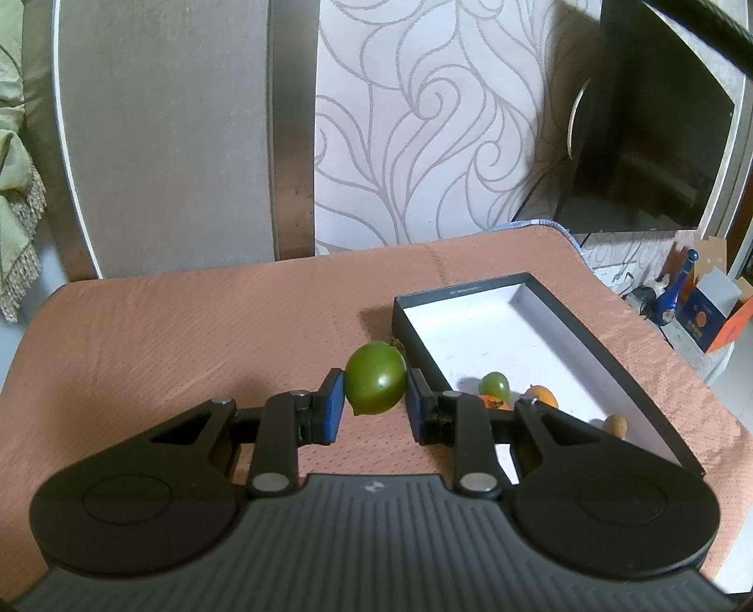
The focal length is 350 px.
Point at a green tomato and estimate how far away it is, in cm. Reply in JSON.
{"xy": [376, 384], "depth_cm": 14.3}
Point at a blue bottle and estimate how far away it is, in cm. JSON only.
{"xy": [673, 294], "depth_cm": 93.1}
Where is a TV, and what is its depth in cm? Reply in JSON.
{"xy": [649, 141], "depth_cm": 54.3}
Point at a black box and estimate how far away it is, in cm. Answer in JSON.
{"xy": [618, 374], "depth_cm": 27.1}
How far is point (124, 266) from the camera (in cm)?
40.7
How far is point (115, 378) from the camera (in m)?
0.261
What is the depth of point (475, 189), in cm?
59.7
